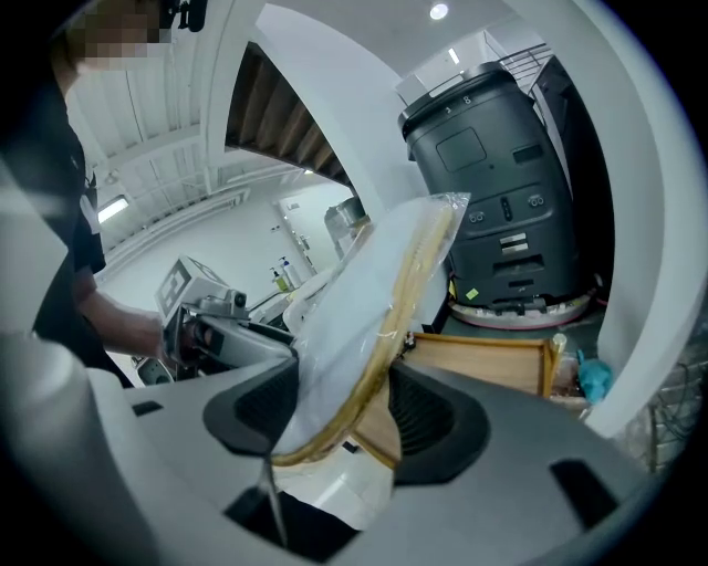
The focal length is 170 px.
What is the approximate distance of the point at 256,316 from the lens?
60.6cm

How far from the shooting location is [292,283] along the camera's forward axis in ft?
3.018

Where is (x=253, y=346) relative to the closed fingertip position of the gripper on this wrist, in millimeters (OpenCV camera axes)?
(-64, -5, 4)

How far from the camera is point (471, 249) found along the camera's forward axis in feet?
1.841

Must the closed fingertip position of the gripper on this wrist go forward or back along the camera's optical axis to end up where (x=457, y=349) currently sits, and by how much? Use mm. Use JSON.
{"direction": "forward", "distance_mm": 193}

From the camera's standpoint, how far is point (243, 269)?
7.692ft

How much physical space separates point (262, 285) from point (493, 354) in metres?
2.802

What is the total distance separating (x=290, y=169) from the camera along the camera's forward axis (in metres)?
2.306

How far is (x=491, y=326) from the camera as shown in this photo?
1.896 feet

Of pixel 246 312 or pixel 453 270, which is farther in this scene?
pixel 453 270

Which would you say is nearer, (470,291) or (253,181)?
(470,291)

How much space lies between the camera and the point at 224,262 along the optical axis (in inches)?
85.60

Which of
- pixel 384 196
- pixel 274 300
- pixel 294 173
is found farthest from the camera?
pixel 294 173

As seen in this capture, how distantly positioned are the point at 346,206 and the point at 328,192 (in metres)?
1.967

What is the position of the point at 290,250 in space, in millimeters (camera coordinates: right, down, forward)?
(-1029, -562, 2801)

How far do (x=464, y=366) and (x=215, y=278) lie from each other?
430 mm

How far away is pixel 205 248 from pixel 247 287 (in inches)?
35.27

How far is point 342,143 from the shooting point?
0.565 meters

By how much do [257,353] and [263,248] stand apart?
112.00 inches

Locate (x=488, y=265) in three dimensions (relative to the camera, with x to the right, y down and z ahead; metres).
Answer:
(0.539, -0.065, 0.539)

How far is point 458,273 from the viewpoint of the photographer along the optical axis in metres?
0.670

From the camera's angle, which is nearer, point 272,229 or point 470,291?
point 470,291

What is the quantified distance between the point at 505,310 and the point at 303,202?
10.803 ft

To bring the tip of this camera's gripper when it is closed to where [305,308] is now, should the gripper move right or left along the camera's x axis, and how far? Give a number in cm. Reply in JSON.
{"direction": "left", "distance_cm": 8.9}

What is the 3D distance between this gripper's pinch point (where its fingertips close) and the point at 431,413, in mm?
67

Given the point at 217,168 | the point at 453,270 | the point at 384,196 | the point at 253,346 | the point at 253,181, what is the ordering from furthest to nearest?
the point at 253,181, the point at 217,168, the point at 453,270, the point at 384,196, the point at 253,346

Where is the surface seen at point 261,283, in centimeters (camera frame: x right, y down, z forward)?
(-139.8, 1.5, 249.2)
